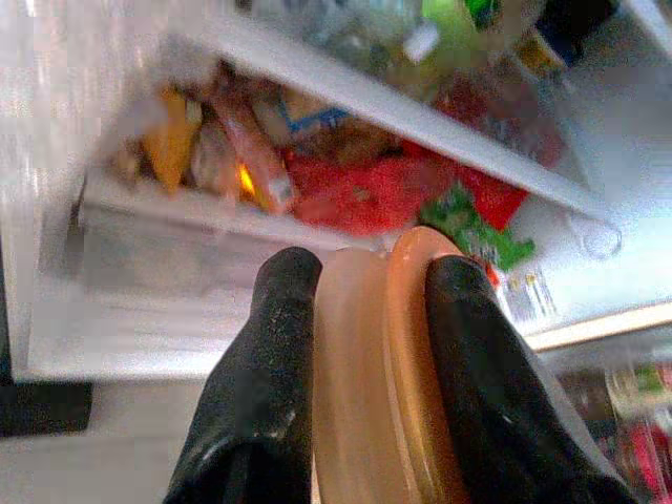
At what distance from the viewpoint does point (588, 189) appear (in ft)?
1.84

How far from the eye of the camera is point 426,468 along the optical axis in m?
0.06

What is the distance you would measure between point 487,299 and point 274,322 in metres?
0.04

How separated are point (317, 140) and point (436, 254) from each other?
0.42 m

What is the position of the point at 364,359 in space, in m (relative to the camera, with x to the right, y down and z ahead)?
(0.004, 0.020, 0.078)

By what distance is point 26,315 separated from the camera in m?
0.41

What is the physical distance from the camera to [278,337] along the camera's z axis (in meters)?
0.07

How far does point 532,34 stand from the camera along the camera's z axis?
54.3 cm

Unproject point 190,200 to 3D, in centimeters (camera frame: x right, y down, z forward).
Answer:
(-16.8, -5.6, 47.6)

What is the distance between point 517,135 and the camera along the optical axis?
0.59 meters

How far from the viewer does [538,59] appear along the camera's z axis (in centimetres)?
57.5

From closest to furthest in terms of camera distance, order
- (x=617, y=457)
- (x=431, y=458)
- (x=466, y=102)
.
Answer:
(x=431, y=458) → (x=617, y=457) → (x=466, y=102)

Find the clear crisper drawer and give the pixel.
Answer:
[211,242]

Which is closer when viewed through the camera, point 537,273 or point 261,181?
point 261,181

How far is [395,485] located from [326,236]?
1.779 feet

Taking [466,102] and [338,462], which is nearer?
[338,462]

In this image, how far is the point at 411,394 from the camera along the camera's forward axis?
0.07 meters

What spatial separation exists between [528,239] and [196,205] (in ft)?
1.56
